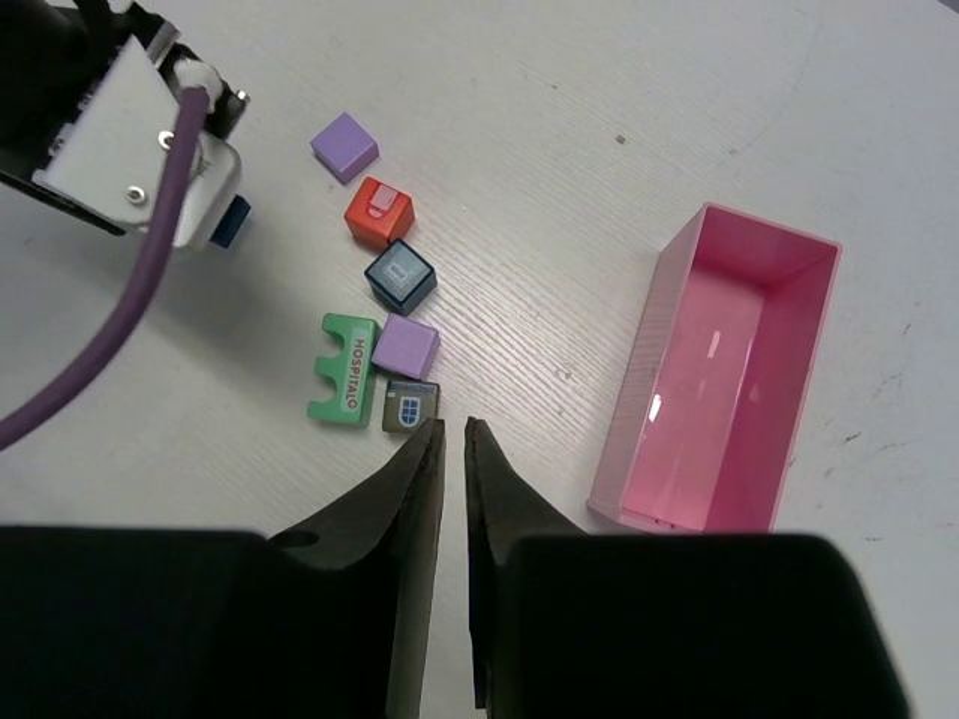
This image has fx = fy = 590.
If the image is revealed gradually from the bottom up, which of the purple block at (345,146) or the blue block at (400,277) appears last? Answer: the purple block
A puck slides from the pink tray at (705,426) horizontally toward the right border of the image. Will it go over the image's central vertical line? Answer: no
Would the right arm have the shorter reach to the pink tray at (705,426), if arms stood at the photo's left and right edges? Answer: yes
